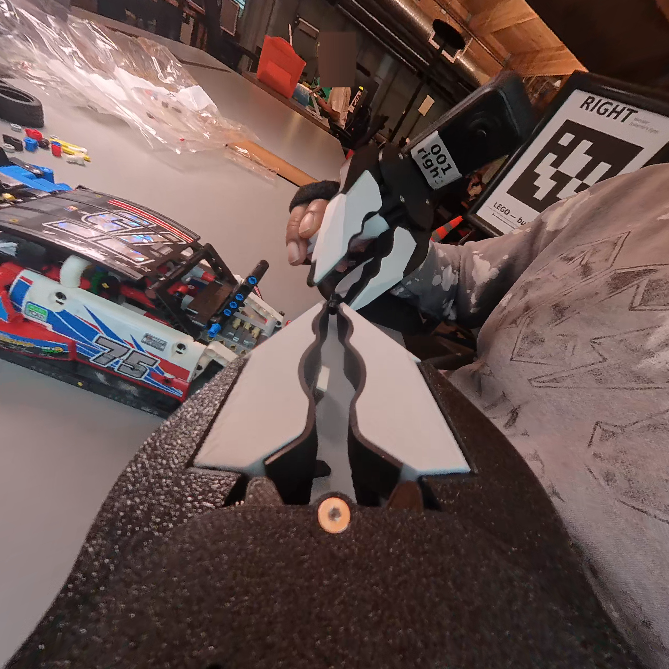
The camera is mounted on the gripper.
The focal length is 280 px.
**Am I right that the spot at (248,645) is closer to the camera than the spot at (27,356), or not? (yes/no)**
Yes

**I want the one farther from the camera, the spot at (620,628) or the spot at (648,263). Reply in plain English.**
Looks like the spot at (648,263).

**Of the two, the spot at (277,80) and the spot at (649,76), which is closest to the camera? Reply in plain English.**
That would be the spot at (277,80).

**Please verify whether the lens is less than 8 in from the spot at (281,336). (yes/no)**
Yes

